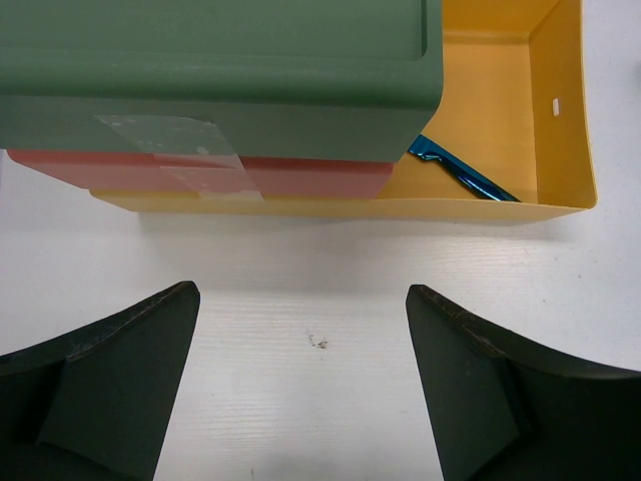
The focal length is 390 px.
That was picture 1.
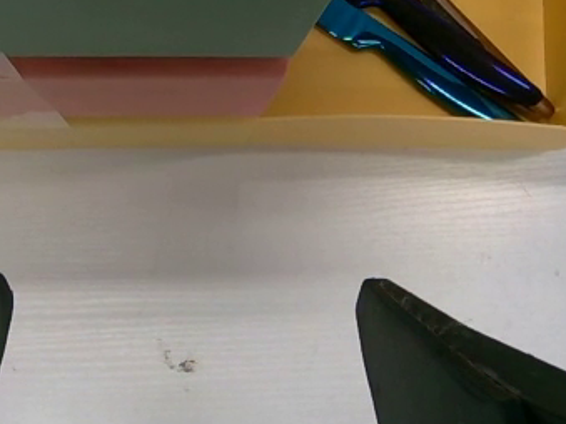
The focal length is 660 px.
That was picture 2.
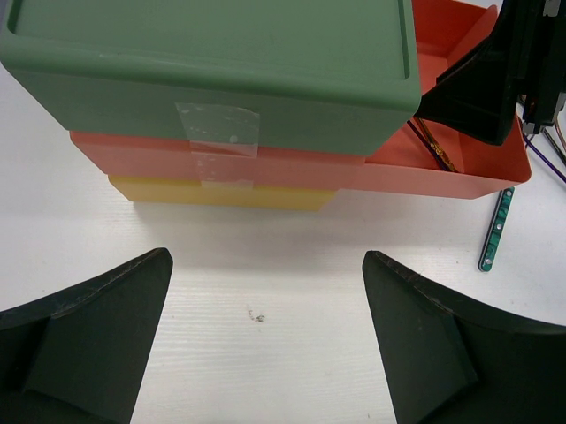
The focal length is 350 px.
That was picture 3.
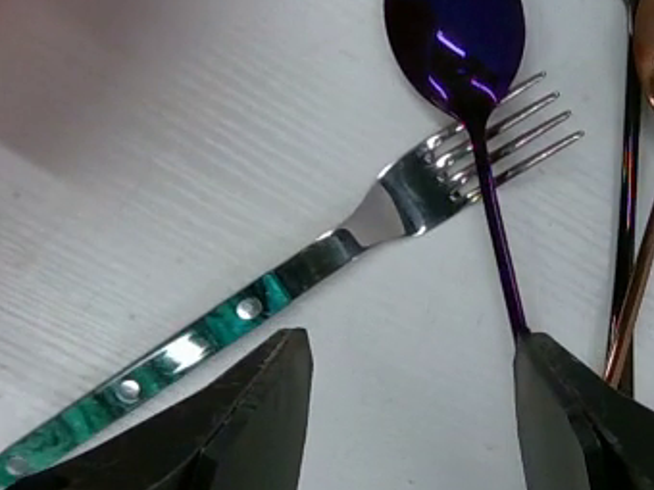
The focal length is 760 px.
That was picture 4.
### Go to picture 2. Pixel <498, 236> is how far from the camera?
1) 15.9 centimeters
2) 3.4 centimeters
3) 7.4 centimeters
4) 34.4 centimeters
4

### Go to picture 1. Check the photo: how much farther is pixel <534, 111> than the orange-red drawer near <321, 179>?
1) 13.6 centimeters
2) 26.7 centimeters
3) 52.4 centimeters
1

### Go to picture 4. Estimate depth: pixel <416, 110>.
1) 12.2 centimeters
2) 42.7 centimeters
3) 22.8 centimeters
3

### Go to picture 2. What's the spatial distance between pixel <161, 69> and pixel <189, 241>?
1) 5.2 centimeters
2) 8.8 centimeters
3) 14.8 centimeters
3

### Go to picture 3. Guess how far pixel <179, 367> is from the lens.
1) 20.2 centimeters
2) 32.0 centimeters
2

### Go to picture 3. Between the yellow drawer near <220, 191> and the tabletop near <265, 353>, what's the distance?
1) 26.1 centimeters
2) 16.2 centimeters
2

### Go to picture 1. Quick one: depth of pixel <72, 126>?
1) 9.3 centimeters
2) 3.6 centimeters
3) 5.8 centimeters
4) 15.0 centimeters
4

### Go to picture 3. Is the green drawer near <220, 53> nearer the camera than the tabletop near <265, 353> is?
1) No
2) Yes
2

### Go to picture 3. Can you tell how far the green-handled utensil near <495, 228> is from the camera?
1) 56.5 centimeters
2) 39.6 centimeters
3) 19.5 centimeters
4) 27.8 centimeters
2

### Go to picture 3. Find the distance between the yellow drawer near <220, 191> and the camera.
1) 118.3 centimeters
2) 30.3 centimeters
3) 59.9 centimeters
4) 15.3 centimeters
2

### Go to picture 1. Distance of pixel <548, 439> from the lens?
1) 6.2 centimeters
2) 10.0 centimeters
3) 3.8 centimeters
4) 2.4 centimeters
1

